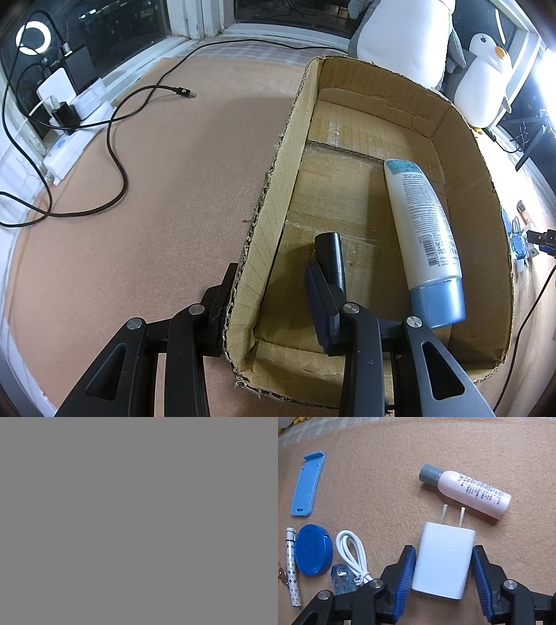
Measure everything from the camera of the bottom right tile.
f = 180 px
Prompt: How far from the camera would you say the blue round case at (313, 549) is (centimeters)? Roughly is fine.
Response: 13 centimeters.

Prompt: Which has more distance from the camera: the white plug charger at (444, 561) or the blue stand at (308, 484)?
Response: The blue stand.

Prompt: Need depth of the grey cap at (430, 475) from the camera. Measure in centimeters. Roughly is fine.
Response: 13 centimeters.

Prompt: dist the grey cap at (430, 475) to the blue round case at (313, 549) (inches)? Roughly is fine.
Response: 5 inches.

